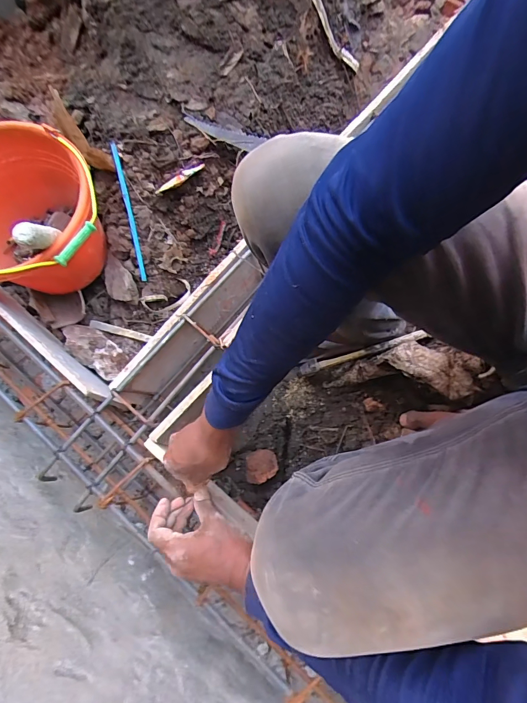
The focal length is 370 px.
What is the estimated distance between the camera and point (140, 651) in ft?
1.415

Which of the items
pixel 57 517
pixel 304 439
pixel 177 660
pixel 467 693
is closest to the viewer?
pixel 467 693

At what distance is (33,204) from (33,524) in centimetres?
57.0

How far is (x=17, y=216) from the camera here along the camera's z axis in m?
0.699

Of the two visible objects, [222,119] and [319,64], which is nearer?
[222,119]

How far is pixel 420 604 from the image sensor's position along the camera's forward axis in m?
0.248

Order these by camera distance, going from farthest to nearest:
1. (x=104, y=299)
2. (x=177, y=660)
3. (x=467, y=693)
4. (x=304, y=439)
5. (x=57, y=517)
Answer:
(x=104, y=299), (x=304, y=439), (x=57, y=517), (x=177, y=660), (x=467, y=693)

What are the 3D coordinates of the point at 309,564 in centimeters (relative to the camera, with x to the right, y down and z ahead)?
(3.2, 14.7, 25.4)

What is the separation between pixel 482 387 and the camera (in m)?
0.572

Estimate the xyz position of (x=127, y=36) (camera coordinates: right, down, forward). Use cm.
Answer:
(-26.9, -62.2, 72.6)

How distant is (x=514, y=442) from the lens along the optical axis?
31.5 centimetres

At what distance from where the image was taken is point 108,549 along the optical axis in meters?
0.556

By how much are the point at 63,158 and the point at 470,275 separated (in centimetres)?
67.2

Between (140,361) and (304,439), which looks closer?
(140,361)

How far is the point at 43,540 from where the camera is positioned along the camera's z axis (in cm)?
47.2

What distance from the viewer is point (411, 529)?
0.878 feet

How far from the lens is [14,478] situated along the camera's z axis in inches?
20.99

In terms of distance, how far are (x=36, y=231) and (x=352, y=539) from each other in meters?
0.545

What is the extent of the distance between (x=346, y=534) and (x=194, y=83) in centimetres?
81.3

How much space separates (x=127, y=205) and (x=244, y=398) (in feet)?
1.762

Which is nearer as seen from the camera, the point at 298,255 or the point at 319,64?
the point at 298,255

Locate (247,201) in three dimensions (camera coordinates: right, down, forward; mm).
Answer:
(-14, -135, 330)

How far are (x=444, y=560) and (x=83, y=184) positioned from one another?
654 millimetres
